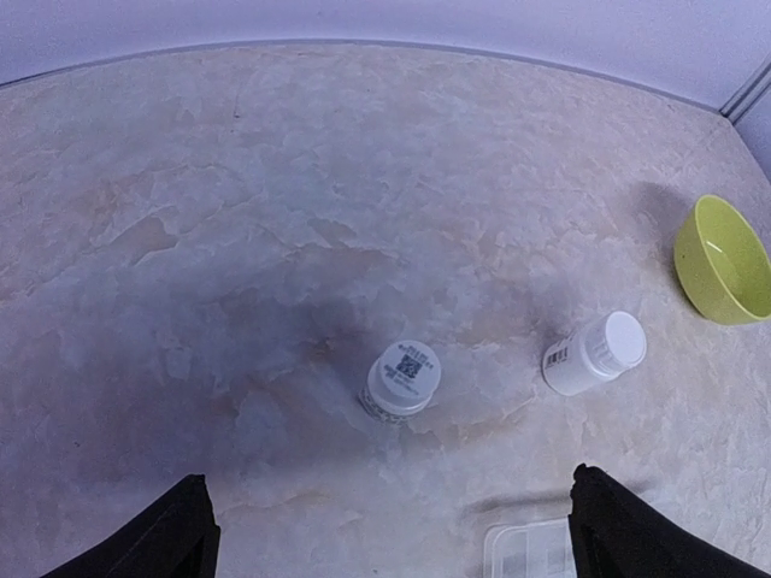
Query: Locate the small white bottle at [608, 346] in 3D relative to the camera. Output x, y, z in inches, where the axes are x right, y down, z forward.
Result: (4.1, 1.0, 7.2)
